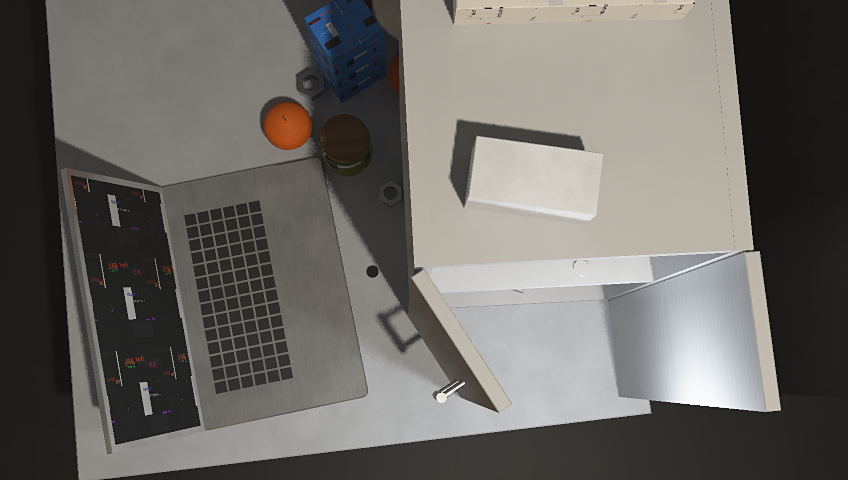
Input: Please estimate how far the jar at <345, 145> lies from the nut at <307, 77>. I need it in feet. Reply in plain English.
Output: Straight-line distance, the jar at <345, 145> to the nut at <307, 77>: 0.5 ft.
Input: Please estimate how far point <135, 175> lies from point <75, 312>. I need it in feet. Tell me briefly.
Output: Straight-line distance, point <135, 175> to point <75, 312>: 0.7 ft.
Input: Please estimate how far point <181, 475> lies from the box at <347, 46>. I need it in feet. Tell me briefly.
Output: Straight-line distance, point <181, 475> to the box at <347, 46>: 3.6 ft.
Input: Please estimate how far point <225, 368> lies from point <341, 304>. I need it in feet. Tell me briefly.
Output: Straight-line distance, point <225, 368> to point <341, 304>: 0.6 ft.
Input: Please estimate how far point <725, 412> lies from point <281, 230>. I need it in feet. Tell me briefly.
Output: Straight-line distance, point <725, 412> to point <281, 230>: 3.6 ft.
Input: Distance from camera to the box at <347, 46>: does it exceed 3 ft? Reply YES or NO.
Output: YES.
